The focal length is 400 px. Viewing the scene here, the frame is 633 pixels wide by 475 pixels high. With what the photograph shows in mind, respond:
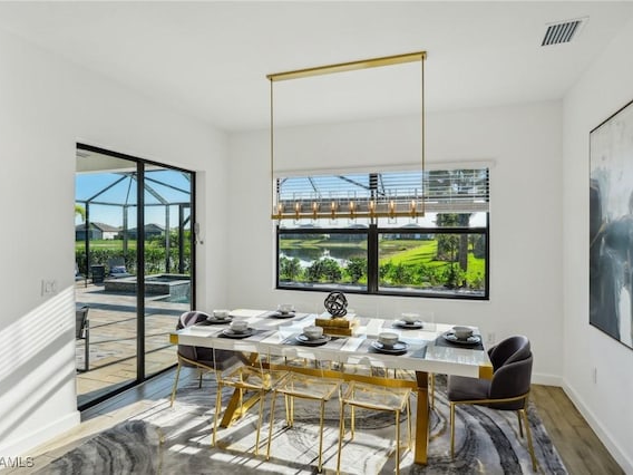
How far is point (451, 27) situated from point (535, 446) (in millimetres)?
2872

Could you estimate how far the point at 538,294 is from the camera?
4.05 metres

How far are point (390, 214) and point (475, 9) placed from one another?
1.40 metres

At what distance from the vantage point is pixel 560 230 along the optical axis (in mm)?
3982

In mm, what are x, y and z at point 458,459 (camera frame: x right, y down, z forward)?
(920, 1442, 2612)

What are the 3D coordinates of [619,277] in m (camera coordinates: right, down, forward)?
(1.93, 0.25, 2.59)

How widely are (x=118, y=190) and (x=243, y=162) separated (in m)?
1.77

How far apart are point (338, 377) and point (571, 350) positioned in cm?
232

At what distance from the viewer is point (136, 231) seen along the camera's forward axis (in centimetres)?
389

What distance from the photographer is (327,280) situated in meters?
4.93

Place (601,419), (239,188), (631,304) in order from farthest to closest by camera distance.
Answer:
(239,188) > (601,419) > (631,304)

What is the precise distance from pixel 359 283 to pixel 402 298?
0.56 m

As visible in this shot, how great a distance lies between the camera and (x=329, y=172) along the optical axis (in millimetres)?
4752

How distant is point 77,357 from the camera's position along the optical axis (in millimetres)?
3315

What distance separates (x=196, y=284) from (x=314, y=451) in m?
2.65

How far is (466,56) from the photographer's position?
118 inches

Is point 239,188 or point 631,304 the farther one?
point 239,188

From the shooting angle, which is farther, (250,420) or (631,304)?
(250,420)

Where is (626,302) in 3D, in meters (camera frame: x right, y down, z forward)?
(1.90, 0.40, 2.48)

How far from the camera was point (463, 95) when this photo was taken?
151 inches

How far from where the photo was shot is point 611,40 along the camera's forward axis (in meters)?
2.77

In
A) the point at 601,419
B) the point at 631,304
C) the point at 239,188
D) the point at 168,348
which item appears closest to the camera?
the point at 631,304
